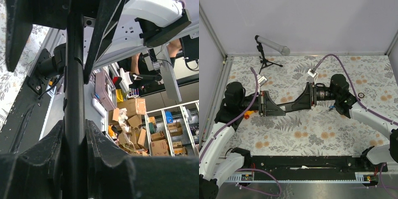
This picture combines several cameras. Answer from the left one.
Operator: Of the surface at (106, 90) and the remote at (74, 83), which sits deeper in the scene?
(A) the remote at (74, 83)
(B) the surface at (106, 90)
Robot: B
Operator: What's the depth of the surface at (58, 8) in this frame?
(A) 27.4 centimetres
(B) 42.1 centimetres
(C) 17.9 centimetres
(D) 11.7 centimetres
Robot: C
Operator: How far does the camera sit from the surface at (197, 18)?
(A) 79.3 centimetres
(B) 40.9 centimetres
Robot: A
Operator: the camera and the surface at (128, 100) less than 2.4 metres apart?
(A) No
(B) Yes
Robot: A
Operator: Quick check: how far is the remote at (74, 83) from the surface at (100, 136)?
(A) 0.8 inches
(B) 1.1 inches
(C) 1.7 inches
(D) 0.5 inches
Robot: C
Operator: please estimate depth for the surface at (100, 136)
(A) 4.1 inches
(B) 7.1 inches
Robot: A
